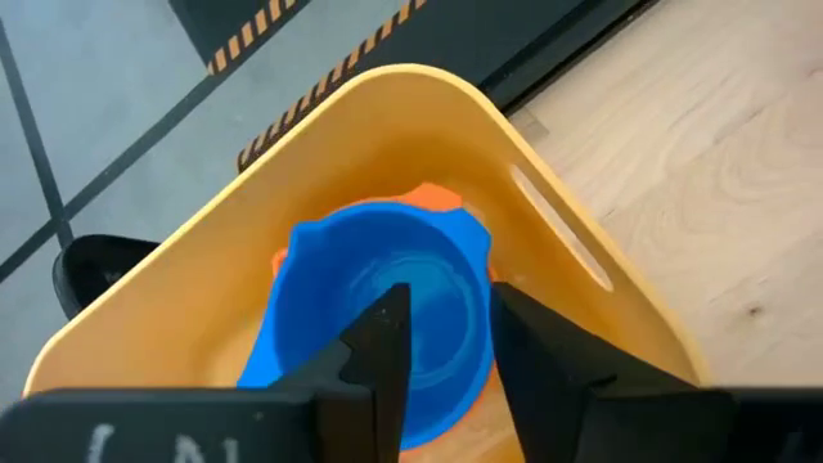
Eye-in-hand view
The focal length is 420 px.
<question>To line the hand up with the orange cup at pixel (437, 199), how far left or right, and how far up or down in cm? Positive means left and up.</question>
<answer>0, 2</answer>
